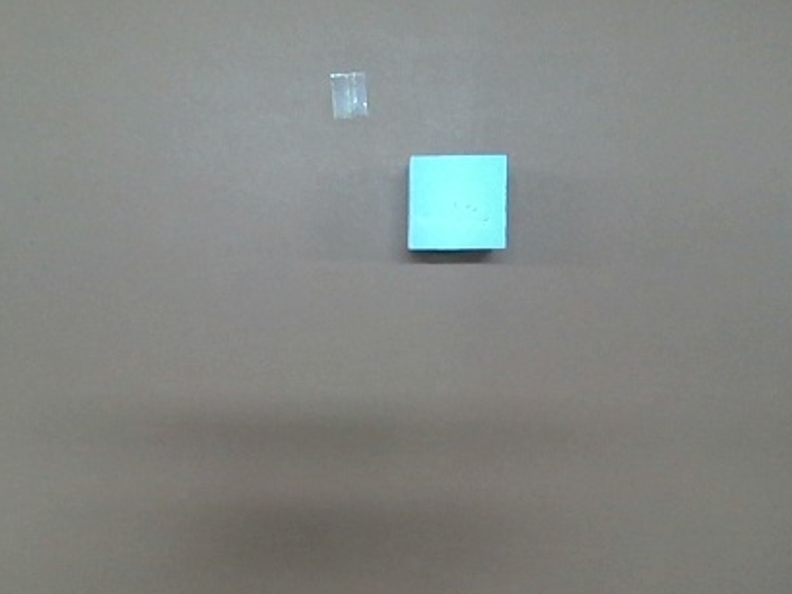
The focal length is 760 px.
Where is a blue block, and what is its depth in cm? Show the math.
Position in the image: (457, 191)
Edge pixels: (410, 202), (505, 202)
Apparent size = 505 - 410 = 95 px
True size ≈ 6.2 cm
Depth = focal length × true size / apparent size = 760 × 6.2 / 95 = 49.6 cm
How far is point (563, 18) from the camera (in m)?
0.52
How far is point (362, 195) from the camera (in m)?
0.55
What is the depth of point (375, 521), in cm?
58.7
